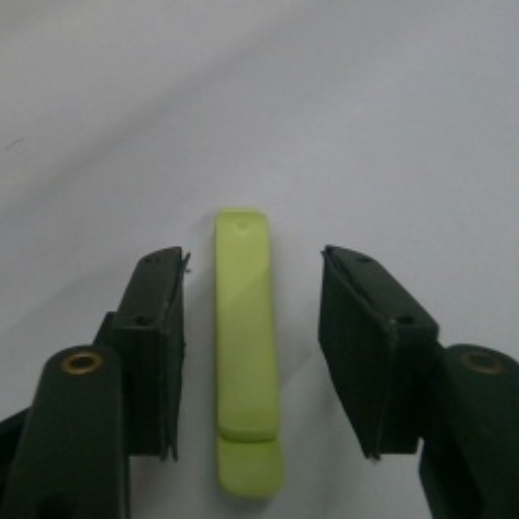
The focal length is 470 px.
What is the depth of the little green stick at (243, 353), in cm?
10.0
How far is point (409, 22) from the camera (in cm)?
17.0
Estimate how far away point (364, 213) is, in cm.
13.4
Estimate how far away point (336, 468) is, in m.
0.105
